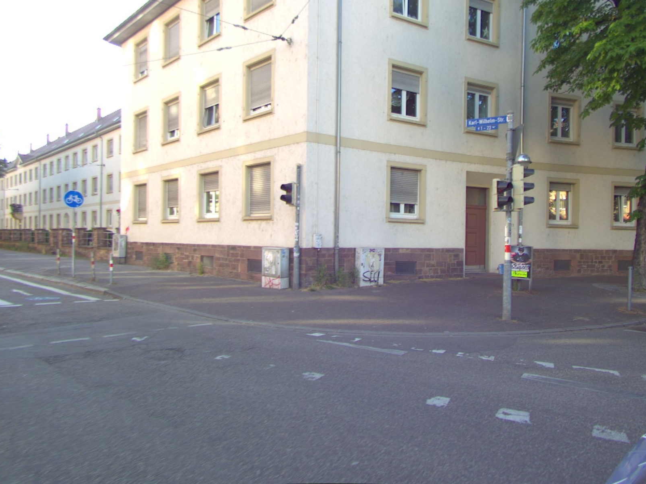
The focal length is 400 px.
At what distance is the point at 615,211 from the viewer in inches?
595

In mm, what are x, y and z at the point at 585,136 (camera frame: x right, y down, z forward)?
(9865, -3823, 14769)

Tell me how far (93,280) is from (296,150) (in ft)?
25.6

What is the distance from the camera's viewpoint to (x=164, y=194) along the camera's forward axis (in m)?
16.2

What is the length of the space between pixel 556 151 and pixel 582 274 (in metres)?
4.46

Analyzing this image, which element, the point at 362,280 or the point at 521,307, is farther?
the point at 362,280

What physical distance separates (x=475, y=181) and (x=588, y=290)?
506 centimetres

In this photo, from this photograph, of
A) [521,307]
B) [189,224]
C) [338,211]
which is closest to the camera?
[521,307]

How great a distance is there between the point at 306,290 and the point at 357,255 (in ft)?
6.20

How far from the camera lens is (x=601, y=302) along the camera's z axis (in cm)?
940

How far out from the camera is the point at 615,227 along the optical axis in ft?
49.7

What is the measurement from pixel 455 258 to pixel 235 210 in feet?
24.0

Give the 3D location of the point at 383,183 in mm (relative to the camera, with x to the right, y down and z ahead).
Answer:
(1814, -1704, 11996)

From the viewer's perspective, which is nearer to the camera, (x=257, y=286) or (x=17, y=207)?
(x=257, y=286)

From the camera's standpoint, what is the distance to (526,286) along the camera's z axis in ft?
37.9

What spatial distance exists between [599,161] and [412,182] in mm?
8080

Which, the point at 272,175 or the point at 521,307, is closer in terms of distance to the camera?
the point at 521,307

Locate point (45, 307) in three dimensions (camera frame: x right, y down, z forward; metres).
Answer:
(-5.88, 1.34, 8.68)

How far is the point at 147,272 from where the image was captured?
1511cm

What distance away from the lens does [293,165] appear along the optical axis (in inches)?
437

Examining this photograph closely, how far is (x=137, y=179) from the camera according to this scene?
58.0 feet

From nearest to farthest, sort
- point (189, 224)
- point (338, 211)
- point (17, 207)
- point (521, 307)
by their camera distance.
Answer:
1. point (521, 307)
2. point (338, 211)
3. point (189, 224)
4. point (17, 207)

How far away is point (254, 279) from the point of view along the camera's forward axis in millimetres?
12232
